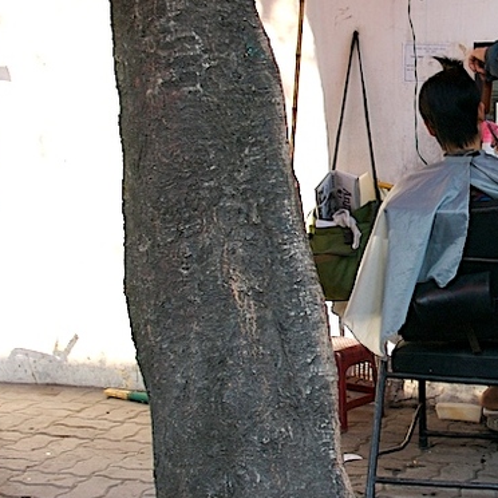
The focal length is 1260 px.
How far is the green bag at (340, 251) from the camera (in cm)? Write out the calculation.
Edge pixels: (369, 201), (338, 302)
True size ≈ 39.8 cm
Size in pixels = √((369 − 338)² + (302 − 201)²) = 106 px
Depth = focal length × true size / size in pixels = 1260 × 39.8 / 106 = 473.1 cm
